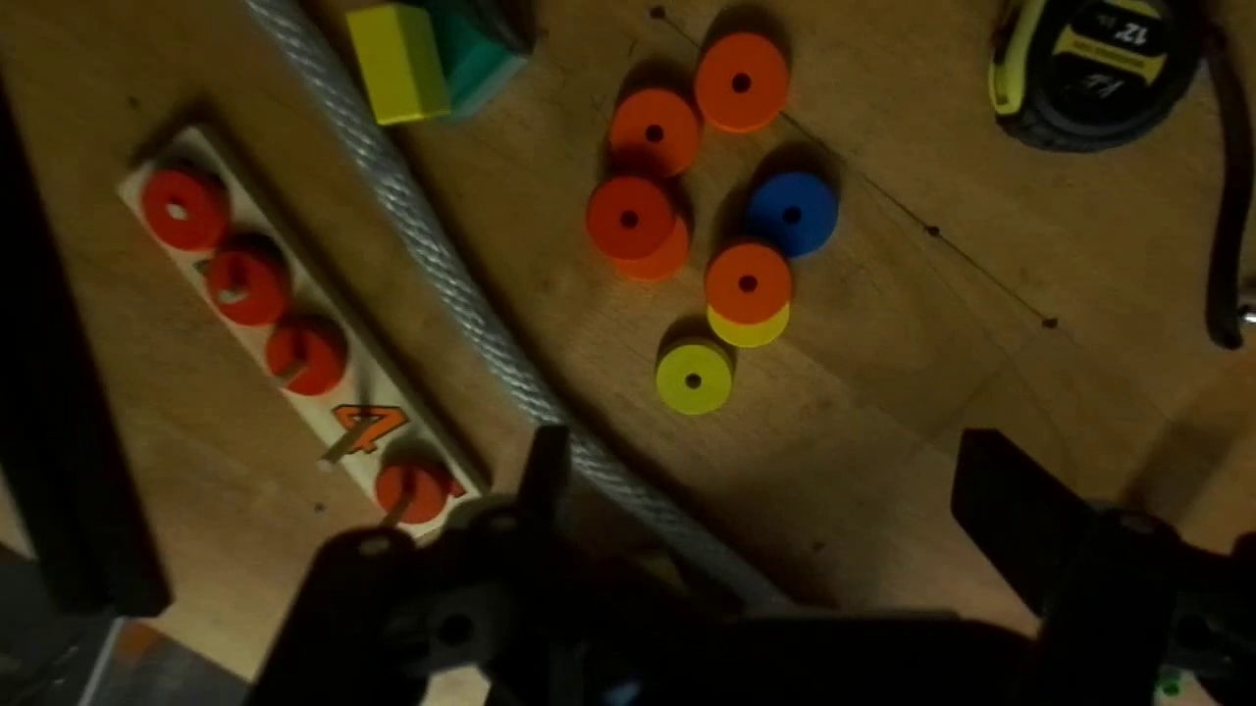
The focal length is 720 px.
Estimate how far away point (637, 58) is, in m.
0.290
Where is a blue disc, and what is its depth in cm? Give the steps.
Location: (791, 212)
Edge pixels: (756, 190), (832, 234)
Apparent size = √((832 − 756)² + (234 − 190)²) = 88 px
Real size ≈ 3.7 cm
Distance = focal length × real size / apparent size = 720 × 3.7 / 88 = 30.3 cm
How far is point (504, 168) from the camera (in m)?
0.313
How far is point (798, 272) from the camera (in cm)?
31.7
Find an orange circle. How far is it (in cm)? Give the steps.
Location: (743, 70)
Edge pixels: (697, 76), (787, 90)
Apparent size = √((787 − 697)² + (90 − 76)²) = 91 px
Real size ≈ 3.5 cm
Distance = focal length × real size / apparent size = 720 × 3.5 / 91 = 27.7 cm
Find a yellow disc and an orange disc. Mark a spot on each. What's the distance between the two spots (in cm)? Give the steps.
Yellow disc: at (695, 366), depth ≈ 32.9 cm
Orange disc: at (748, 273), depth ≈ 30.0 cm
Difference in the image plane ≈ 4.4 cm
Depth difference = 32.9 − 30.0 = 2.9 cm
Distance = √(difference in the image plane² + depth difference²) = √(4.4² + 2.9²) = 5.3 cm
